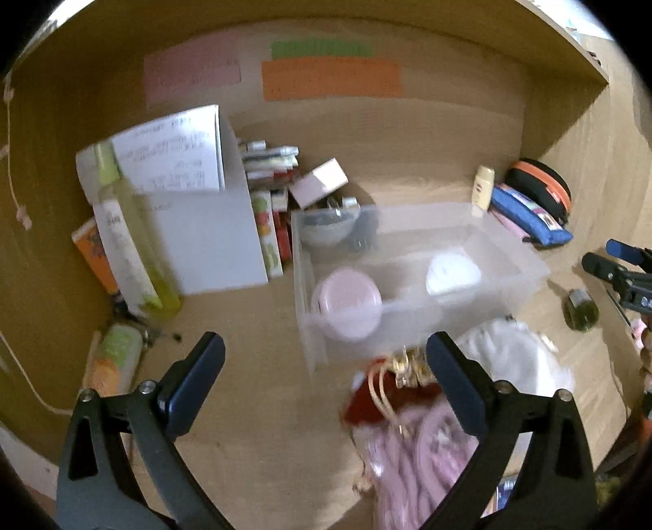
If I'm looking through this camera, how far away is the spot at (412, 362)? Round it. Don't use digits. sixteen centimetres
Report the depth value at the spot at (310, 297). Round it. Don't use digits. twenty centimetres
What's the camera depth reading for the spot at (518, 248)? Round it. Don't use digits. twenty-three centimetres
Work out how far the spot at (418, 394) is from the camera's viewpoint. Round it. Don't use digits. fifteen centimetres
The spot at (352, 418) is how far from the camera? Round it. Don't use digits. fourteen centimetres
